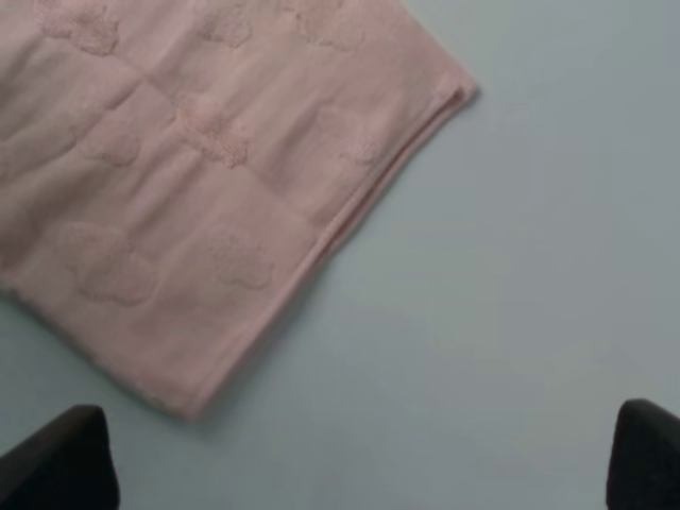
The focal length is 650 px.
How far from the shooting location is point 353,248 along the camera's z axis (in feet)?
1.090

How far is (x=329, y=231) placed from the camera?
1.067 ft

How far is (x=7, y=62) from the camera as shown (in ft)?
0.982

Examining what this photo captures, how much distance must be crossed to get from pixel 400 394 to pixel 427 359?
2.3cm

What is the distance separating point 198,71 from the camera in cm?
31.7

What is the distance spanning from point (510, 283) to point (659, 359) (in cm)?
9.8

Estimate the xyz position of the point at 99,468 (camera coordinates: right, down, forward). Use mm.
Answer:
(-41, 35, 110)

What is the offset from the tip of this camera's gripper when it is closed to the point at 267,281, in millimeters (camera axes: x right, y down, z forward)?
(-39, -18, 195)

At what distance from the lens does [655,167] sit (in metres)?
0.369

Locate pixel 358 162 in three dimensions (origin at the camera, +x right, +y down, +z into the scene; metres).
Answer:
(0.008, -0.049, 0.330)

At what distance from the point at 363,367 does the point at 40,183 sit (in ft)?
0.580

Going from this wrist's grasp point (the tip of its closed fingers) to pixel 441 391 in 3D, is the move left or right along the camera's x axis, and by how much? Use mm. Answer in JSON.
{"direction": "right", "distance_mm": 49}

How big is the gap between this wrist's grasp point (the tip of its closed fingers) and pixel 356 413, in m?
0.214

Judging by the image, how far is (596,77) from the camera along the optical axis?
0.364 m

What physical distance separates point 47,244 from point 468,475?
0.237m

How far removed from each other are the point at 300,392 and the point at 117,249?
11.2 centimetres

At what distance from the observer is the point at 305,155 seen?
0.326m

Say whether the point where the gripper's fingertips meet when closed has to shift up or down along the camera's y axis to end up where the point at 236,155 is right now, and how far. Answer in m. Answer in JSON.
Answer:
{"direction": "up", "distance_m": 0.080}

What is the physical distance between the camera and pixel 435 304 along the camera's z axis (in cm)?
34.0

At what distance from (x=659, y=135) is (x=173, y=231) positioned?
273 millimetres

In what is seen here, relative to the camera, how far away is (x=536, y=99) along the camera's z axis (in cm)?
35.6

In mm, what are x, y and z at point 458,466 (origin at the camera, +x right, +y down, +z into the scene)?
(61, 109, 339)
